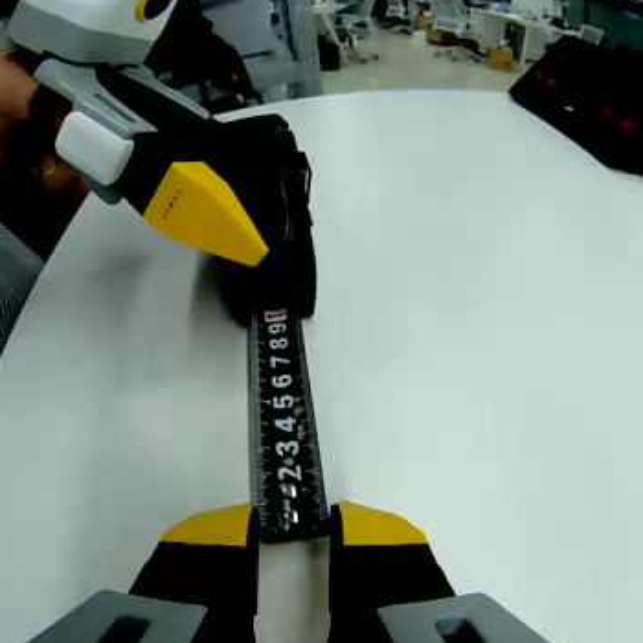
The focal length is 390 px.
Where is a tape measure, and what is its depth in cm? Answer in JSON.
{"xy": [287, 467], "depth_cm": 12.6}
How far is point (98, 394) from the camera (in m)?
0.172
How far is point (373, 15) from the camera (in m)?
3.753
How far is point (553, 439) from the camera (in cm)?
12.8
